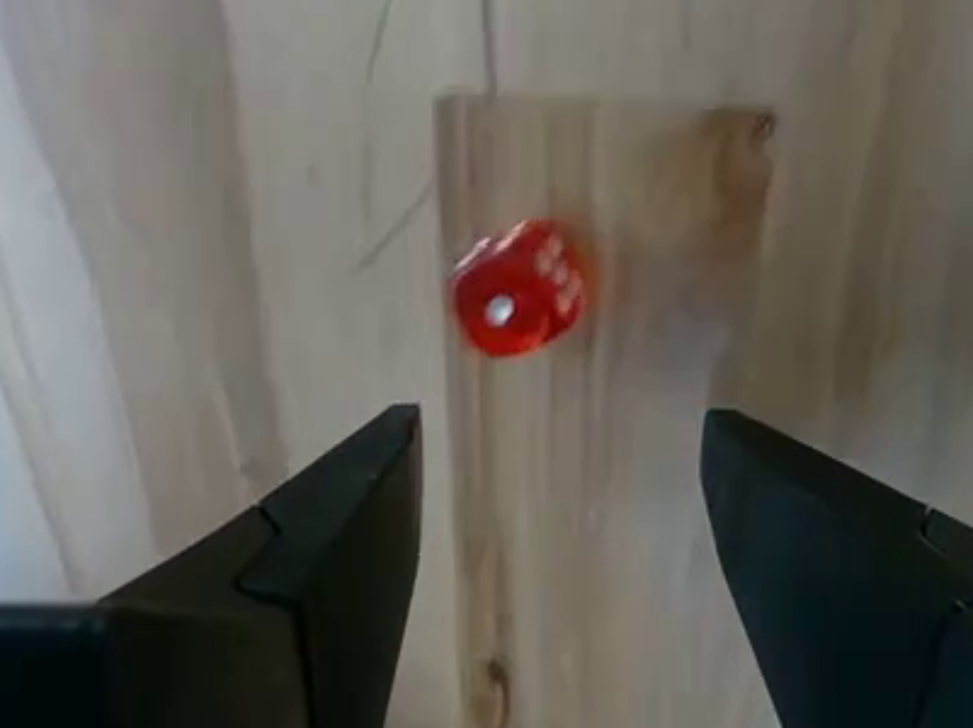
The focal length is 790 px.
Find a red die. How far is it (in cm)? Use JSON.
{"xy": [518, 280], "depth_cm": 10.4}
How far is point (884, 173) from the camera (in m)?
0.09
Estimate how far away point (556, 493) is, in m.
0.13
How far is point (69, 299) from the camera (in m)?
0.14
